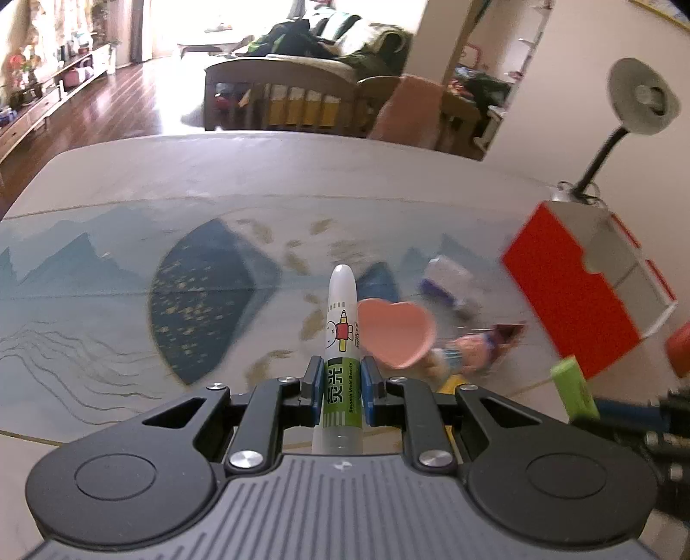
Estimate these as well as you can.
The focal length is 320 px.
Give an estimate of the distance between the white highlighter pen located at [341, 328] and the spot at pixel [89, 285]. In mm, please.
approx. 267 mm

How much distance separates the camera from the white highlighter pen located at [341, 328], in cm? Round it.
approx. 15 cm

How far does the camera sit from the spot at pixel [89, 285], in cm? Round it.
approx. 25 cm

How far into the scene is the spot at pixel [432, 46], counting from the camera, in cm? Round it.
approx. 154 cm

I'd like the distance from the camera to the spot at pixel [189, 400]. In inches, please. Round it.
approx. 3 in

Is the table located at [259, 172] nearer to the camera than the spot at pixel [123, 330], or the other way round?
the spot at pixel [123, 330]

